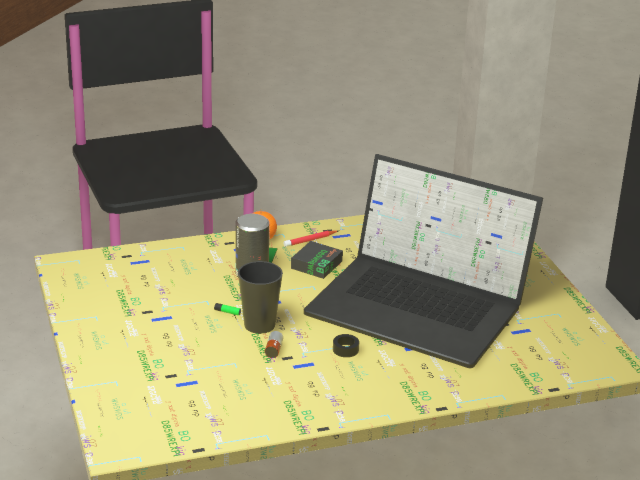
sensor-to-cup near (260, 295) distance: 2.43 m.
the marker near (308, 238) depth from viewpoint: 2.78 m.
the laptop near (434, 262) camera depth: 2.64 m.
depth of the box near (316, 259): 2.67 m.
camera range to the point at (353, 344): 2.43 m.
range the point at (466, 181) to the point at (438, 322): 0.28 m.
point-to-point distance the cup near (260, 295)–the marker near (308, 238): 0.37 m.
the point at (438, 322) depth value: 2.51 m.
